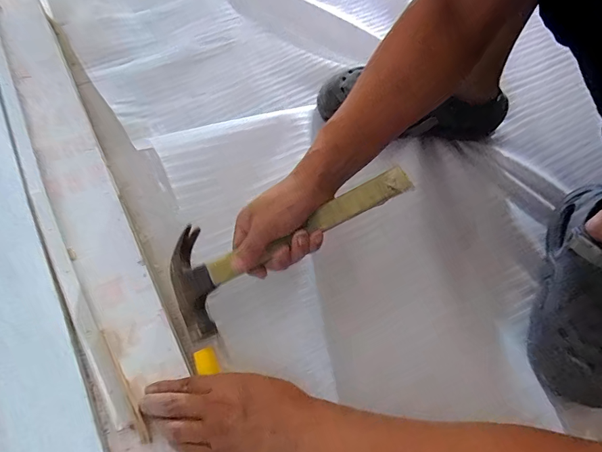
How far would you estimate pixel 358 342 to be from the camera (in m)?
0.48

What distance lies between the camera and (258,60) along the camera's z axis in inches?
26.87

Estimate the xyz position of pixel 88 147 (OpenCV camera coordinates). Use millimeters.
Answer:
(-301, -112, 538)

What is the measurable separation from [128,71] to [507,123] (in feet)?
2.11

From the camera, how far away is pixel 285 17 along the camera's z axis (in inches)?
28.78

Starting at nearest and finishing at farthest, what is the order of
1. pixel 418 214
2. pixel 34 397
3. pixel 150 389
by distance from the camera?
pixel 34 397, pixel 150 389, pixel 418 214

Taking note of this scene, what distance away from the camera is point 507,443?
0.845ft

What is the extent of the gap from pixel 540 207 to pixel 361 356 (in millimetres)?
354

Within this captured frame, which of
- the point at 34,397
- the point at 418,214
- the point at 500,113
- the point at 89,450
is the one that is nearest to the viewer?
the point at 34,397

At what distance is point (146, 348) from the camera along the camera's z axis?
422 mm

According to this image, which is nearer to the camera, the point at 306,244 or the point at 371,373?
the point at 306,244

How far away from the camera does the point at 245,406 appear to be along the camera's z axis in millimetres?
360

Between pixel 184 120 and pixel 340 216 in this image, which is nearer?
pixel 340 216

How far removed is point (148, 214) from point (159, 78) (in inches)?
9.89

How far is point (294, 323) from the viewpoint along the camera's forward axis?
0.46 metres

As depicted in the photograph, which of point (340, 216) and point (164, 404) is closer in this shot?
point (164, 404)

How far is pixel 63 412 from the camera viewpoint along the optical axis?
1.122 feet

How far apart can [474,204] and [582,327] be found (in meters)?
0.21

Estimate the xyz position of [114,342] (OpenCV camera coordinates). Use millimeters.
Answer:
(-205, 129, 418)

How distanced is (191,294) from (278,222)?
13.0 centimetres

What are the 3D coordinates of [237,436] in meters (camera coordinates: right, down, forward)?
(-0.059, 0.193, 0.348)

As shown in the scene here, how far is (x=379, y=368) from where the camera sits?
463 millimetres

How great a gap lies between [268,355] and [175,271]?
14.6cm
